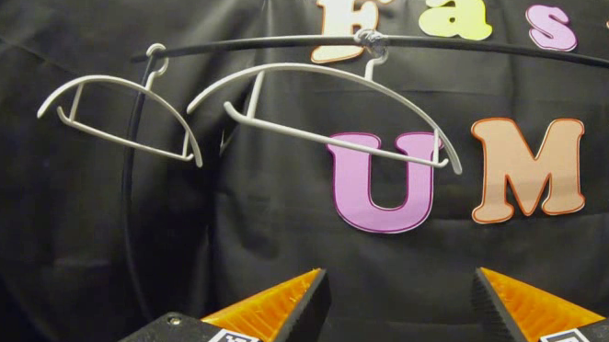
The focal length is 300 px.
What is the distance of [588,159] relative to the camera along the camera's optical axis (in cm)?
48.8

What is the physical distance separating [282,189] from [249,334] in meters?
0.706

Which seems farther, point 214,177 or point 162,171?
point 214,177

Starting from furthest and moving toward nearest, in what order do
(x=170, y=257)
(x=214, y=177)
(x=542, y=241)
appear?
(x=214, y=177)
(x=170, y=257)
(x=542, y=241)

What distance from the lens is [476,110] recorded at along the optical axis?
62.1cm

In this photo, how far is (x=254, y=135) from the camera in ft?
2.787

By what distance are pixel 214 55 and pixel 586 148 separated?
3.576 feet

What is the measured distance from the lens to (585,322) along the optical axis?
0.202ft

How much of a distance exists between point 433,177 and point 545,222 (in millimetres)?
329

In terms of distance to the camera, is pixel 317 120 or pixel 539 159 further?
pixel 317 120

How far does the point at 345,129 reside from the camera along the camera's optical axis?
30.11 inches

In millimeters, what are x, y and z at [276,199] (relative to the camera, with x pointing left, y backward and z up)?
(81, -813, -91)

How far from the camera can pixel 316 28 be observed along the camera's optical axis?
0.818m

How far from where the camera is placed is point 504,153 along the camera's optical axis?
584 mm

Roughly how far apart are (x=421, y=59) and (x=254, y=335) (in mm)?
777

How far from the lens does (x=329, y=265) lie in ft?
2.424

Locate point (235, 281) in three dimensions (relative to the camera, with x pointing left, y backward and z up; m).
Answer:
(0.224, -0.803, -0.365)

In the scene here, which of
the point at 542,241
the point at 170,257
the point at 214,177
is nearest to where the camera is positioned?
the point at 542,241

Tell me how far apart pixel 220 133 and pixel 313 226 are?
0.397 m

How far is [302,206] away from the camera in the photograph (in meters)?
0.791

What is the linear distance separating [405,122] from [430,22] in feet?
1.176

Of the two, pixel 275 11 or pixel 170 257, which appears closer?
pixel 170 257

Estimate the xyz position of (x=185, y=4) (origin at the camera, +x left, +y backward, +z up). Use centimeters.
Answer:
(38.7, -66.5, 49.3)
